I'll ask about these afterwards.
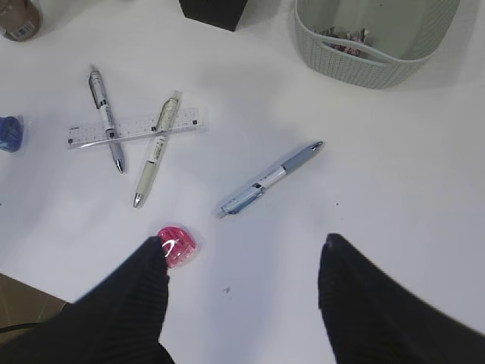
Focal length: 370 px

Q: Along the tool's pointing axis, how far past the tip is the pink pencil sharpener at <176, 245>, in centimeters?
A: 23.0
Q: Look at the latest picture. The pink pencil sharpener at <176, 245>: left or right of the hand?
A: left
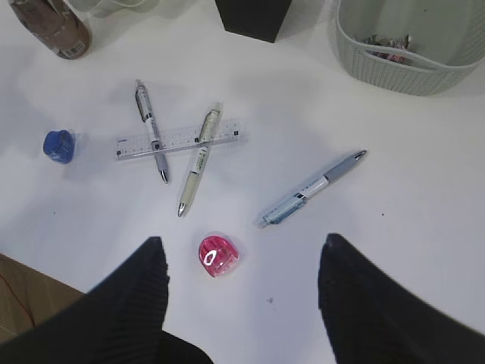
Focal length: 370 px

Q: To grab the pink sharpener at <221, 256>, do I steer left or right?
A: left
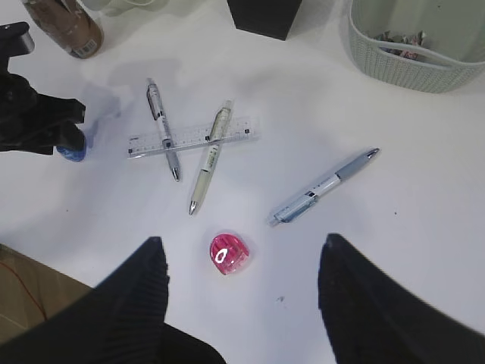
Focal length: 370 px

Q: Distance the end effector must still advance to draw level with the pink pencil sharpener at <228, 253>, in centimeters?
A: 23.0
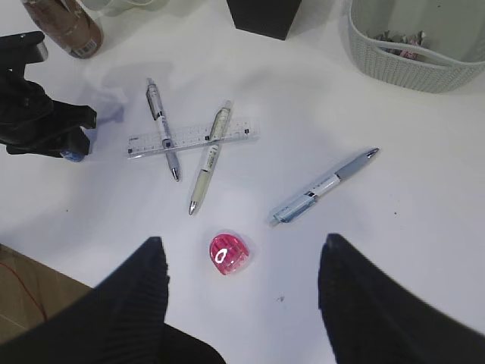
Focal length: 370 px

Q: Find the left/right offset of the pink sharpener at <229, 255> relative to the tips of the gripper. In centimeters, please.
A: left by 0.7
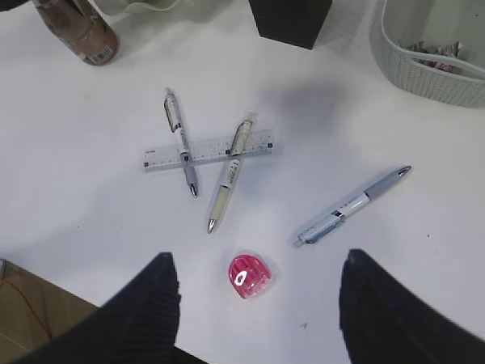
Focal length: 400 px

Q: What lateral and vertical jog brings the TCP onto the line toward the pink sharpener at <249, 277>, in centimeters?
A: left by 0.3, down by 18.6
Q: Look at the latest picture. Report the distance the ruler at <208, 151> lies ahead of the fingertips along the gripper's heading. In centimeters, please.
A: 33.9
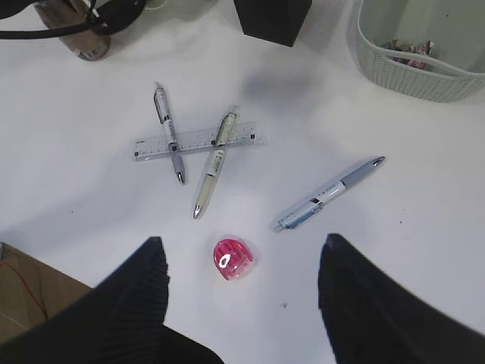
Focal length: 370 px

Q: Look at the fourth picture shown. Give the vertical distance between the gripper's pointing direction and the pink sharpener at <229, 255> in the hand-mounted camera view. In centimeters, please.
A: down by 18.1
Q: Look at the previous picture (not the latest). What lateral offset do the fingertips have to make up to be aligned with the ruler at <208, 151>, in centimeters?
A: left by 4.9
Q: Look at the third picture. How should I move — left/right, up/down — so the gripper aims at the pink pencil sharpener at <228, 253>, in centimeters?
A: left by 0.9, down by 18.0
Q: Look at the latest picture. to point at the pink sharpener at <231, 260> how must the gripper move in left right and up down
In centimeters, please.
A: left by 0.6, down by 18.6
